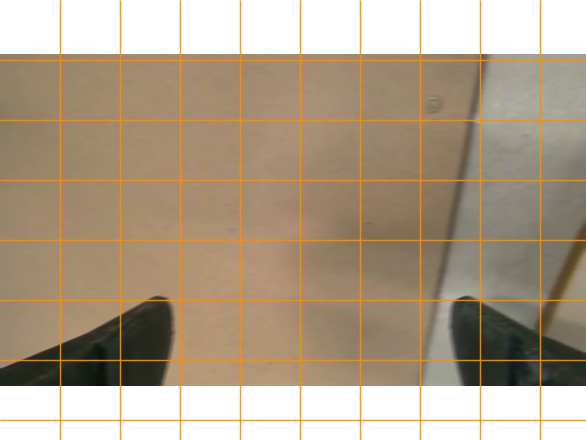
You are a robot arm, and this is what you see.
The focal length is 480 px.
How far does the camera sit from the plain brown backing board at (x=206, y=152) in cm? about 20.2 centimetres
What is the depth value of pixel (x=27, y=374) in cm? about 8.6 centimetres
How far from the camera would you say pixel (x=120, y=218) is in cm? about 23.4 centimetres
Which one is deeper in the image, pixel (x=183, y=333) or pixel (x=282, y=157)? pixel (x=183, y=333)
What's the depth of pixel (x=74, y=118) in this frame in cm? about 23.2 centimetres
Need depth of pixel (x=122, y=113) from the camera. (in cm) about 21.7 centimetres
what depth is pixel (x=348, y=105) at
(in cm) about 16.9 centimetres
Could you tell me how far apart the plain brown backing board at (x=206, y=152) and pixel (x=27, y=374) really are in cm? about 12.9 centimetres
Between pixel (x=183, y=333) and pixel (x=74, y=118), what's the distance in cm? about 11.4 centimetres
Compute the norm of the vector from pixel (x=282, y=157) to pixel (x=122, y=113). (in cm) about 8.1 centimetres
